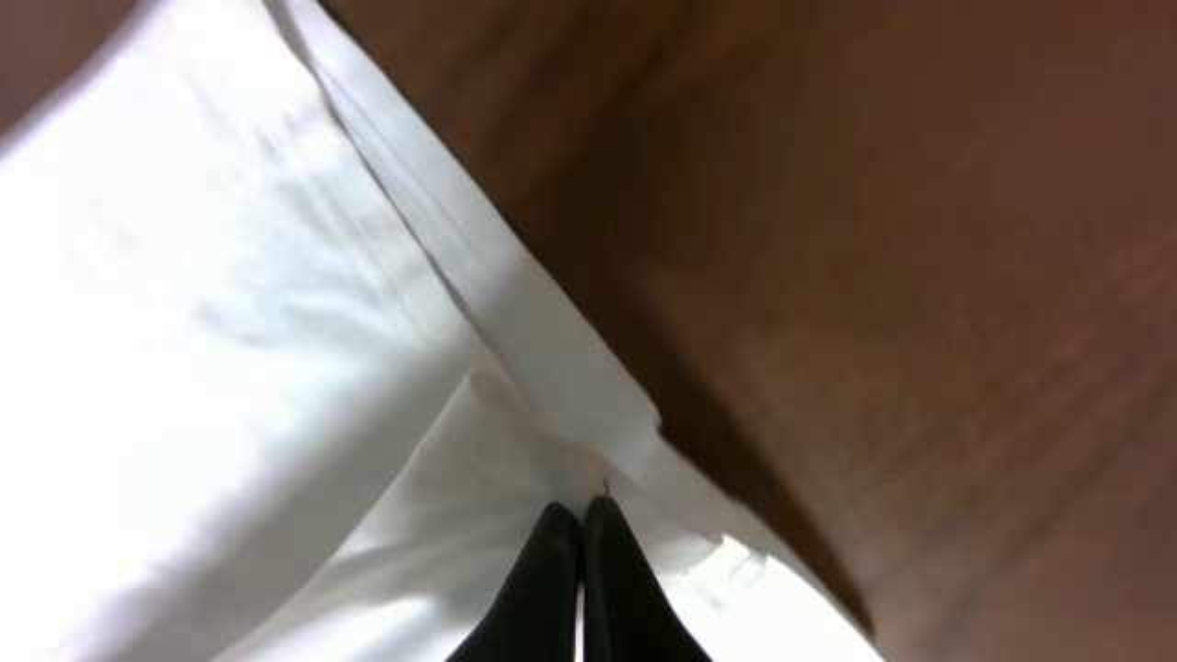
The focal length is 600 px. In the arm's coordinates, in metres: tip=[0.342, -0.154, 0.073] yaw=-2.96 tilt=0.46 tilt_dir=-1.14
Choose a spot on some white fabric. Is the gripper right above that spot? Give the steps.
White fabric: pixel (260, 350)
Where the gripper would land: (618, 448)
Error right in the image ≈ -0.118 m
Error up in the image ≈ 0.028 m
Image right, in the arm's axes = (cos(yaw), sin(yaw)) = (cos(-2.96), sin(-2.96)) = (-0.984, -0.181)
Image up, in the arm's axes = (-sin(yaw), cos(yaw)) = (0.181, -0.984)
Move = error right * image right + error up * image up = -0.118 * (-0.984, -0.181) + 0.028 * (0.181, -0.984) = (0.121, -0.006) m
New position = tip + move = (0.342, -0.154) + (0.121, -0.006) = (0.463, -0.160) m
Length of the move = sqrt(0.121^2 + (-0.006)^2) = 0.121 m
Lined up (within 0.02 m)? 0.121 >= 0.02, so no
